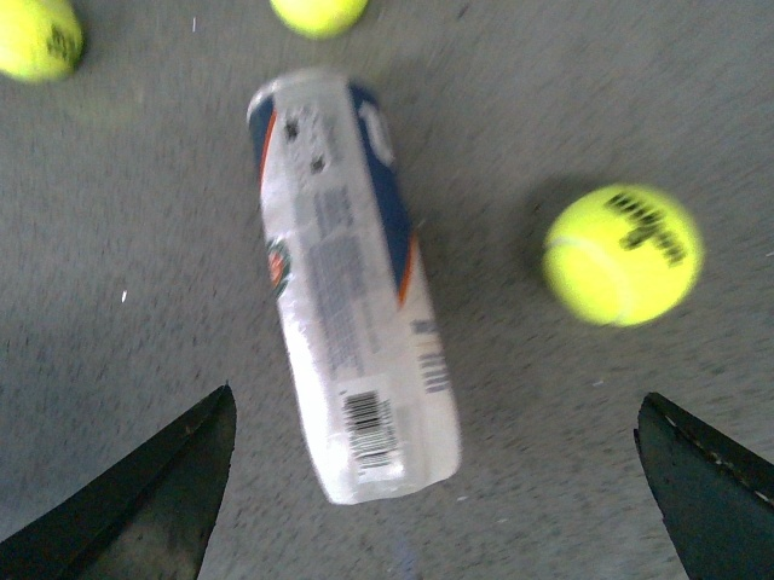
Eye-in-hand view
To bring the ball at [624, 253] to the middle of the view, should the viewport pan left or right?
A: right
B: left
A
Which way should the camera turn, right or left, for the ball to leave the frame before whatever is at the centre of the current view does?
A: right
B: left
B
